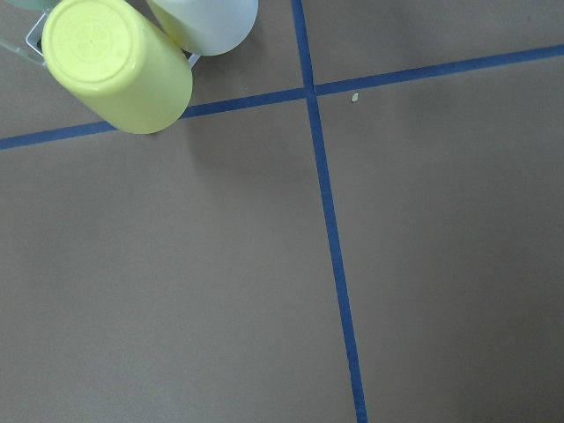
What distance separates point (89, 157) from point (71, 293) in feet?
0.418

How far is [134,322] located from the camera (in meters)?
0.383

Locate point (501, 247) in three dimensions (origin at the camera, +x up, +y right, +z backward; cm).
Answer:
(-3.0, 20.1, -37.6)

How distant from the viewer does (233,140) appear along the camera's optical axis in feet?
1.229

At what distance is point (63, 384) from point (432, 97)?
0.435 meters

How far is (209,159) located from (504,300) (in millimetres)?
301

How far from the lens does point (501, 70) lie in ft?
1.210

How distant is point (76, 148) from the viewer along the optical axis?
1.234 feet

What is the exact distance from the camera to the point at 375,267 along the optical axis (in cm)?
37.8

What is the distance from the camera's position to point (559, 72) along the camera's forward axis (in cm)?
36.8

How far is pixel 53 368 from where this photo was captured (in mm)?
386

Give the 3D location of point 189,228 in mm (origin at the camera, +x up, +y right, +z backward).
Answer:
(-14, -85, -378)

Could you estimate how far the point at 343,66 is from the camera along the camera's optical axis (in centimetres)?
37.0

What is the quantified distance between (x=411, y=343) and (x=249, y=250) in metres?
0.173

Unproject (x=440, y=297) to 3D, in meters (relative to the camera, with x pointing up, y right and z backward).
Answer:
(-0.077, 0.146, -0.379)

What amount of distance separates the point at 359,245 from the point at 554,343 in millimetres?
203

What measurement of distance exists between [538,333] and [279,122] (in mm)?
308

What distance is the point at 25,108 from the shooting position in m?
0.375
